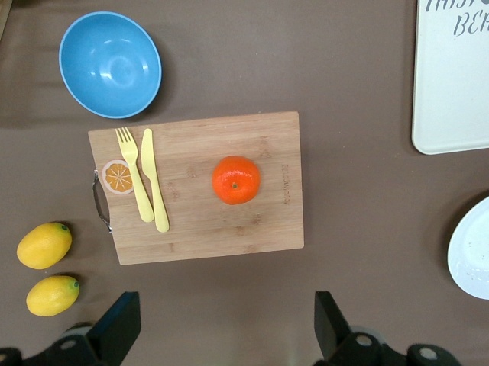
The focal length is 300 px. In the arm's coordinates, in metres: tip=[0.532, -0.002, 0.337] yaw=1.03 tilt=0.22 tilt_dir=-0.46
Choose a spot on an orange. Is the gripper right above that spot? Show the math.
Orange: at (237, 174)
Where the gripper would land: (235, 171)
Gap right in the image ≈ 0.003 m
Gap up in the image ≈ -0.005 m
Image right, in the arm's axes = (cos(yaw), sin(yaw)) = (cos(1.03), sin(1.03)) = (0.515, 0.857)
Image up, in the arm's axes = (-sin(yaw), cos(yaw)) = (-0.857, 0.515)
Move = gap right · image right + gap up · image up = 0.003 · (0.515, 0.857) + (-0.005) · (-0.857, 0.515) = (0.006, 0.000) m
Goal = tip + move = (0.532, -0.002) + (0.006, 0.000) = (0.538, -0.002) m
Length of the move = √(0.006² + 0.000²) = 0.006 m
Lined up (within 0.02 m)? 0.006 < 0.02, so yes
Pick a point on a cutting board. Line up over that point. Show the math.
Cutting board: at (208, 228)
Where the gripper would land: (235, 171)
Gap right in the image ≈ -0.050 m
Gap up in the image ≈ -0.114 m
Image right, in the arm's axes = (cos(yaw), sin(yaw)) = (cos(1.03), sin(1.03)) = (0.515, 0.857)
Image up, in the arm's axes = (-sin(yaw), cos(yaw)) = (-0.857, 0.515)
Move = gap right · image right + gap up · image up = -0.050 · (0.515, 0.857) + (-0.114) · (-0.857, 0.515) = (0.072, -0.102) m
Goal = tip + move = (0.532, -0.002) + (0.072, -0.102) = (0.604, -0.104) m
Length of the move = √(0.072² + (-0.102)²) = 0.125 m
Lined up to begin with (within 0.02 m)? 0.125 ≥ 0.02, so no
